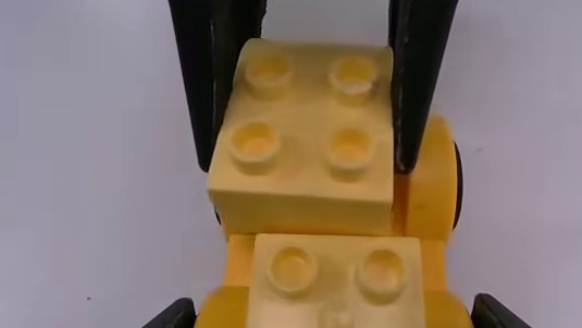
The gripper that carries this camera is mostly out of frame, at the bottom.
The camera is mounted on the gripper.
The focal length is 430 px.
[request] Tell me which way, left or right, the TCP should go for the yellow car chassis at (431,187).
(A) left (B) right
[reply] B
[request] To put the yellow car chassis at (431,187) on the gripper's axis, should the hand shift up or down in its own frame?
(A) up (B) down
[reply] A
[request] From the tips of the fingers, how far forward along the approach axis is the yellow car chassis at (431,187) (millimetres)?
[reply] 16 mm.
